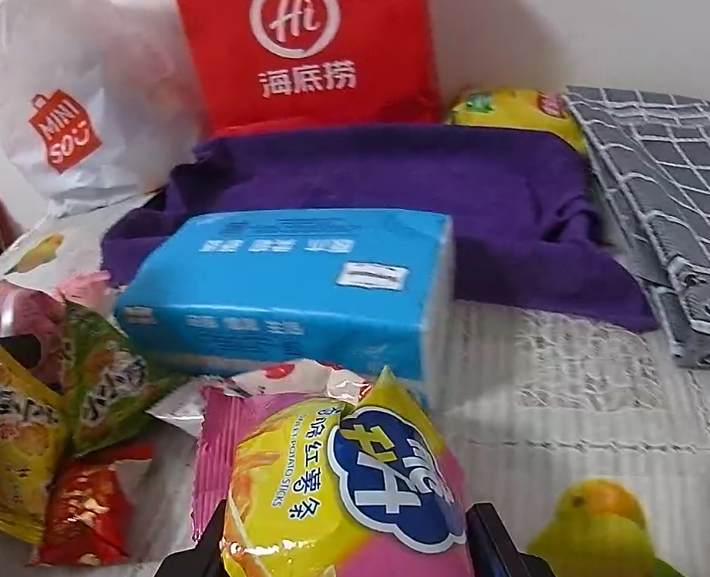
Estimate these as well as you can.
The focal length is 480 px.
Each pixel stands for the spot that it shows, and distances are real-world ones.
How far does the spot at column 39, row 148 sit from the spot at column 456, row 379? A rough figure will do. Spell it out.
five hundred thirty-six millimetres
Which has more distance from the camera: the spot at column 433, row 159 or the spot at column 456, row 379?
the spot at column 433, row 159
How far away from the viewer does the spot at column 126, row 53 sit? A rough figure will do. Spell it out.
four hundred twenty millimetres
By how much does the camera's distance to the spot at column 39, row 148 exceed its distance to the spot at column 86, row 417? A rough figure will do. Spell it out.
two hundred sixty-eight millimetres
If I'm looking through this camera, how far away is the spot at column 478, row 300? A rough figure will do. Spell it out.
two hundred sixty-two millimetres
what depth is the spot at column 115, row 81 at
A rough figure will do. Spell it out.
four hundred thirteen millimetres
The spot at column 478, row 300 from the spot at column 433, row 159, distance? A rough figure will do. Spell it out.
one hundred ninety-seven millimetres
